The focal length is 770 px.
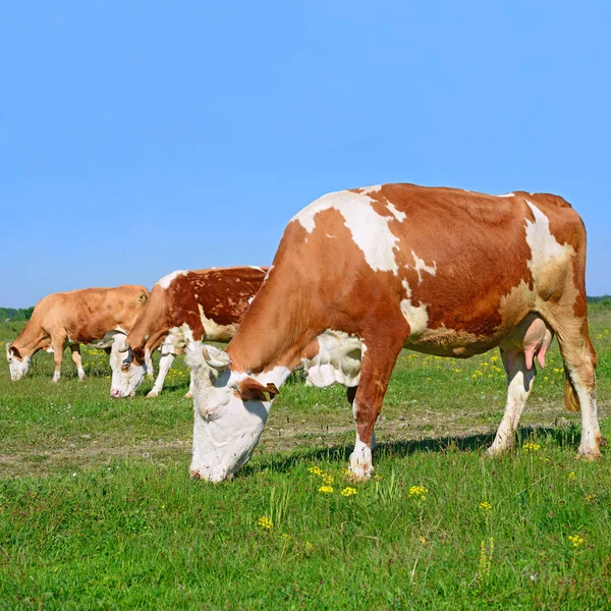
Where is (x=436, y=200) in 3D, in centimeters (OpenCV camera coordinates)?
(139, -112, 823)

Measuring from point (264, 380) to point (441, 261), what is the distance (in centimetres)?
215

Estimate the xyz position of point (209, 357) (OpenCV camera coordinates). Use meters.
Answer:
(-0.89, 0.48, 7.12)

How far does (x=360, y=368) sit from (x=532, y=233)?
8.22ft

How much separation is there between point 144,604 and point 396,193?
4.96 meters

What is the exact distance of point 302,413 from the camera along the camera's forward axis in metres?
13.1

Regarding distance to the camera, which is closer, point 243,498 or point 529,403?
point 243,498

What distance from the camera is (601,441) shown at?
848 centimetres

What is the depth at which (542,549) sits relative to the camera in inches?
200

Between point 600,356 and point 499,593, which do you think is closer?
point 499,593

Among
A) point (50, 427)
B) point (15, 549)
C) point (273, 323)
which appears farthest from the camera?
point (50, 427)

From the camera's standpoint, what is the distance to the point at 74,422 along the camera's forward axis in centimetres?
1247

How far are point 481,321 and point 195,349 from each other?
2949 mm

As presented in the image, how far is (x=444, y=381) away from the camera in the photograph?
52.0ft

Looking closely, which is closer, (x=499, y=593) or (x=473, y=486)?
(x=499, y=593)

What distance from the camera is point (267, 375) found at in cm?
763

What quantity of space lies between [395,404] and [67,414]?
5633 mm

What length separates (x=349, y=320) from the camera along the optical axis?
754 cm

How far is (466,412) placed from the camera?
41.4 ft

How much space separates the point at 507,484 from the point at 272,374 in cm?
246

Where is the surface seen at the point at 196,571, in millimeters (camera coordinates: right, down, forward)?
(-705, 1716, 4977)

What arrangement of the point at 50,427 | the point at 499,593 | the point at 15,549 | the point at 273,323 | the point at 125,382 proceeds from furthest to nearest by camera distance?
the point at 125,382 → the point at 50,427 → the point at 273,323 → the point at 15,549 → the point at 499,593

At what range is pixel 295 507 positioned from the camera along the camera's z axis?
20.4ft
